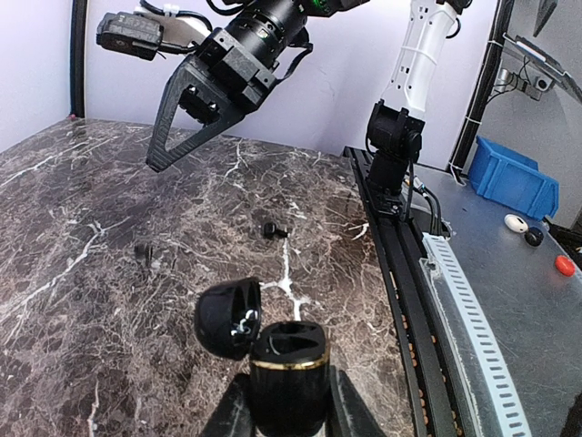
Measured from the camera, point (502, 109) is 78.3 centimeters away.
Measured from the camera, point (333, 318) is 28.1 centimeters away.
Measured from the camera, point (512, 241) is 47.1 centimeters away.
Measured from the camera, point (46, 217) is 31.7 centimeters away.
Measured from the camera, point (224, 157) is 55.1 centimeters away.
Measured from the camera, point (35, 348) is 18.3 centimeters away.
